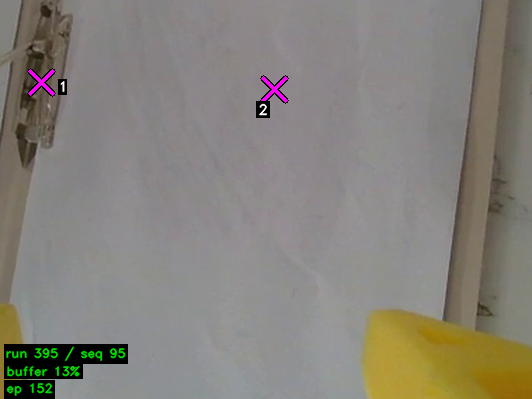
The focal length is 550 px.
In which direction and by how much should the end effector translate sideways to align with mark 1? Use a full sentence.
The side-to-side move that centers the gripper on mark 1 is 3.2 inches left.

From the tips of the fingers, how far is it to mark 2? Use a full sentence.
Measured at the fingertips, my distance to mark 2 is 4.4 inches.

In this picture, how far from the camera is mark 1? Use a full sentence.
Mark 1 is at a depth of 11.6 inches.

